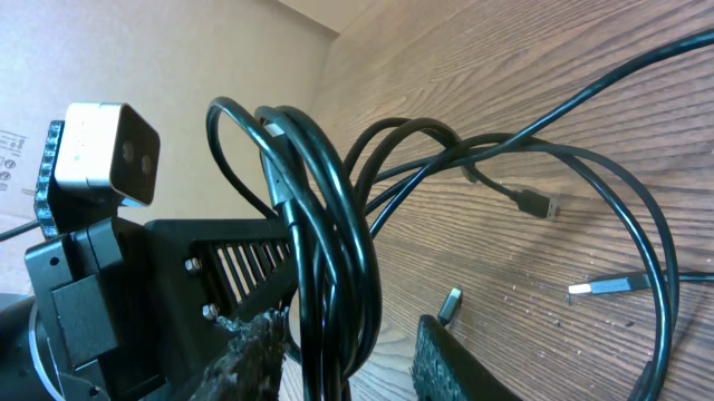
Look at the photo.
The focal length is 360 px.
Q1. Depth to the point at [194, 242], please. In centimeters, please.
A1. 15.4 centimeters

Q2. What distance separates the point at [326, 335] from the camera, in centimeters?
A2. 10.3 centimeters

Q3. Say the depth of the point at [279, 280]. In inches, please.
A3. 6.4 inches

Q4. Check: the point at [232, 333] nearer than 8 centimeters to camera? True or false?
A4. false

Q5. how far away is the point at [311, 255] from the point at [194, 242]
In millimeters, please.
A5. 76 millimeters

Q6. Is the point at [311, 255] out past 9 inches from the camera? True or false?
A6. false

